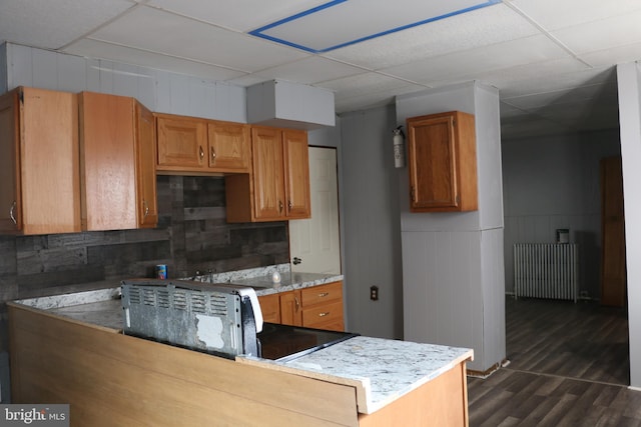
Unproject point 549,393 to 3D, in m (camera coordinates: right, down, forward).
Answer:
(1.68, 1.32, 3.96)

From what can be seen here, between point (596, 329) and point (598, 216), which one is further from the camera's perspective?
point (598, 216)

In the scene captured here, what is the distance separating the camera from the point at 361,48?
3.38 metres

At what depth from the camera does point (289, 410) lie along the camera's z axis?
1733mm

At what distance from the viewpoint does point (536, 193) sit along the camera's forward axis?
8062 mm

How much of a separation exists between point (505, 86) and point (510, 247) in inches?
169

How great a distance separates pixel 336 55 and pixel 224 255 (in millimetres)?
1883

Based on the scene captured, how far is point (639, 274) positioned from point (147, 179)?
3.47 meters

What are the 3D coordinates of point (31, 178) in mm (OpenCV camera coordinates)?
(-1541, -187, 2883)

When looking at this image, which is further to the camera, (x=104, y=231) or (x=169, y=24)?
(x=104, y=231)

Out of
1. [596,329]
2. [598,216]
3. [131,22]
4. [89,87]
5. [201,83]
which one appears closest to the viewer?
[131,22]

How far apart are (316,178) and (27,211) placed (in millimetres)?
2979

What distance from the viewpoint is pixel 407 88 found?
15.0 ft

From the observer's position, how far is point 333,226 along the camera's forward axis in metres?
5.58

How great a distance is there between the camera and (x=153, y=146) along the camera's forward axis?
3604 millimetres

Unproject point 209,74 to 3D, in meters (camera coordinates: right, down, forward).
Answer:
(-0.79, -0.99, 3.86)

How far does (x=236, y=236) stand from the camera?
4.56m

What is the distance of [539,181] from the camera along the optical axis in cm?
802

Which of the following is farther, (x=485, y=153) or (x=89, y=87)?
(x=485, y=153)

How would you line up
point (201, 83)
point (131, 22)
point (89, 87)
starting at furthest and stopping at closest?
1. point (201, 83)
2. point (89, 87)
3. point (131, 22)

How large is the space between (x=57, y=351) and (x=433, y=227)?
9.88 feet

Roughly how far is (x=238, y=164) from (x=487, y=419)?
98.9 inches

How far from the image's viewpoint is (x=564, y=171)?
781cm
